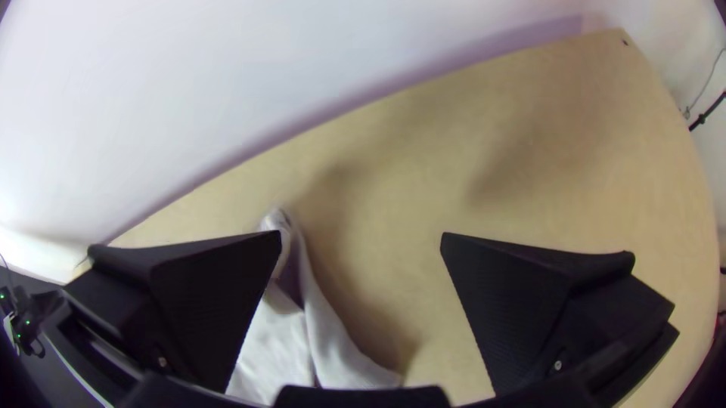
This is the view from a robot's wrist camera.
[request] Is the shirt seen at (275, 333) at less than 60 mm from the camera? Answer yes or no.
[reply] no
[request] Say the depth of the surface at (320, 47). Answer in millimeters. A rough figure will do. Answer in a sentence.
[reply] From the viewpoint of this photo, the surface at (320, 47) is 152 mm away.
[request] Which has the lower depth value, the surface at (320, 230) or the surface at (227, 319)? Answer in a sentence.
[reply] Between the surface at (320, 230) and the surface at (227, 319), the lens is nearest to the surface at (227, 319).
